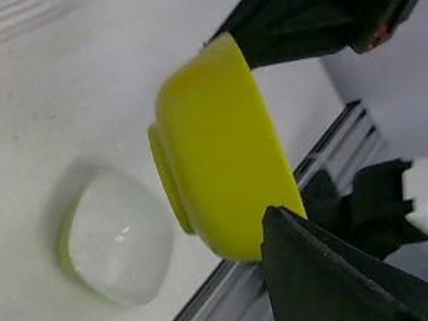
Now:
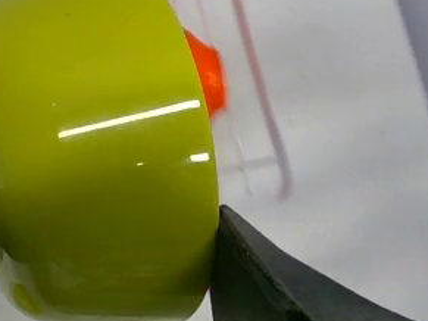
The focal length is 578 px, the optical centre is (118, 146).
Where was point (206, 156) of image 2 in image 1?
moved
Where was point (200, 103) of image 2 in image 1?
moved
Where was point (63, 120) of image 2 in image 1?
out of view
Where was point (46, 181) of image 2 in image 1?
out of view
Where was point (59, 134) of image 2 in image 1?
out of view
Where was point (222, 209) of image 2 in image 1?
on the gripper
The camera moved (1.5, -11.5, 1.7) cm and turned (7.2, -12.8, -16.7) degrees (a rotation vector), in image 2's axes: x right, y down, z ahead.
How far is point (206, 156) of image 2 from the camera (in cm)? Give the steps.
Match in image 1: it moved, so can't triangulate
Depth by eye ≈ 12.5 cm
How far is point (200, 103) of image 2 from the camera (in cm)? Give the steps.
Match in image 1: it moved, so can't triangulate
Depth by eye ≈ 12.6 cm
